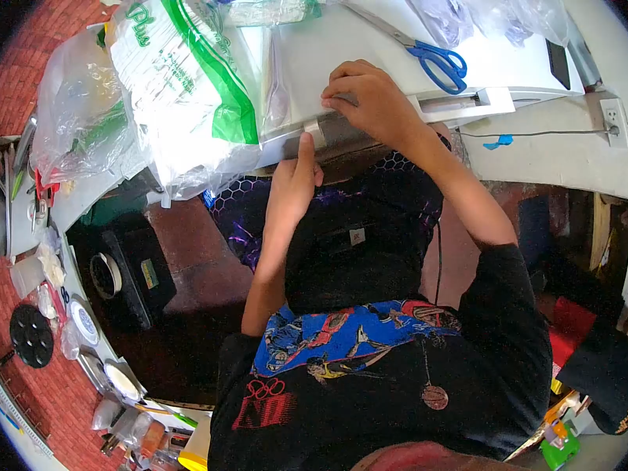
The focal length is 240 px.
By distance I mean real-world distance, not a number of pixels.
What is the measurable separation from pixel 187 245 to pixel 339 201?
1120mm

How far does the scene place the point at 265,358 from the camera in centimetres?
26.5

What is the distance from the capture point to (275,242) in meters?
0.30

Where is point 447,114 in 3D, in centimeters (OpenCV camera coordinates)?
(20.0, -18.7, 29.1)

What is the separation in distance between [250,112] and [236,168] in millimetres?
81

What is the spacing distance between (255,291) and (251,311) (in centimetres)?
3.5

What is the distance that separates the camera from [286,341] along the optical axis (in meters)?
0.29

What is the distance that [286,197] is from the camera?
0.946ft

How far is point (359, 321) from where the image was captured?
0.29m

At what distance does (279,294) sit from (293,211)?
0.14 meters

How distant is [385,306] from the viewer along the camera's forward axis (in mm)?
331

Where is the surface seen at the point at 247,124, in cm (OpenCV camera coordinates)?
(-8.2, -13.6, 26.6)

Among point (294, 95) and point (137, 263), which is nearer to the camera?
point (294, 95)

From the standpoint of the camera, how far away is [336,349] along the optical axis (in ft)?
0.82

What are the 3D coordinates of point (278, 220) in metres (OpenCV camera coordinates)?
(-0.043, -0.019, 0.294)

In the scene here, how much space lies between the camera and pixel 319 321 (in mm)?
318

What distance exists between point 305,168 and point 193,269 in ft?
4.11

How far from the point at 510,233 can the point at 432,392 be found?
26.5 centimetres

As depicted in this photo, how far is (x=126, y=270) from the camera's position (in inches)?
35.71
